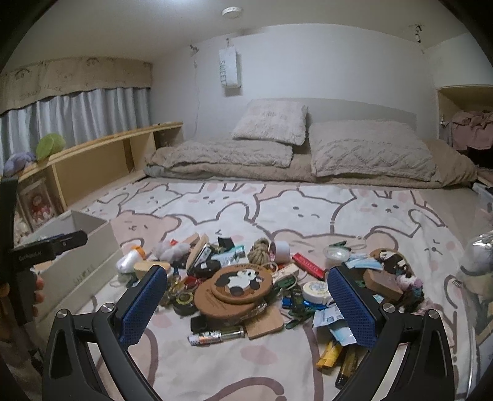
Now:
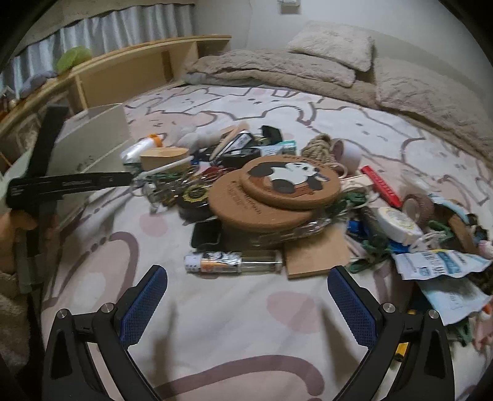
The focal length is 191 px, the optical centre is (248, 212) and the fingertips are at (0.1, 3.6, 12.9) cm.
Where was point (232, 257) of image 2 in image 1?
[215, 333]
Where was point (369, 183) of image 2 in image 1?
[296, 270]
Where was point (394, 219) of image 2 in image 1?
[313, 290]
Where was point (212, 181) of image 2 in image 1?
[193, 290]
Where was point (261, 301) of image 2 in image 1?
[237, 353]
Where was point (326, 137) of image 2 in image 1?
[264, 240]
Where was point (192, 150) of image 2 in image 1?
[171, 262]
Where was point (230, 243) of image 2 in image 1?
[213, 326]
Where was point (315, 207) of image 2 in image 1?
[256, 299]
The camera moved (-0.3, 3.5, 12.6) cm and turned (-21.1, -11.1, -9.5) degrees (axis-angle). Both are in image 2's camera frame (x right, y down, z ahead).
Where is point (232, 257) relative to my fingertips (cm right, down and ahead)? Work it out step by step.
Same point in image 1: (215, 333)
Lens distortion: too large to triangulate
Estimated depth ≈ 14.7 cm
Right of the camera = (x - centre x) · depth / focal length = (232 - 248) · 14.7 / 191 = -1.2 cm
Down from the camera = (y - centre y) · depth / focal length = (257 - 212) · 14.7 / 191 = 3.5 cm
Offset = (right, down, depth) - fingertips = (-1.2, 3.5, 14.7) - (0.1, 3.6, 12.9) = (-1.3, -0.1, 1.8) cm
Between the fingers? no
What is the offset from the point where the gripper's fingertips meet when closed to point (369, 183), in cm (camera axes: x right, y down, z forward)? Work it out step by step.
Same point in image 1: (296, 270)
Lens distortion: too large to triangulate
Estimated depth ≈ 18.7 cm
Right of the camera ≈ 14.1 cm
Down from the camera ≈ -3.3 cm
Offset = (right, down, depth) - fingertips = (14.1, -3.3, 18.7) - (0.1, 3.6, 12.9) = (14.0, -6.9, 5.8) cm
Between the fingers? no
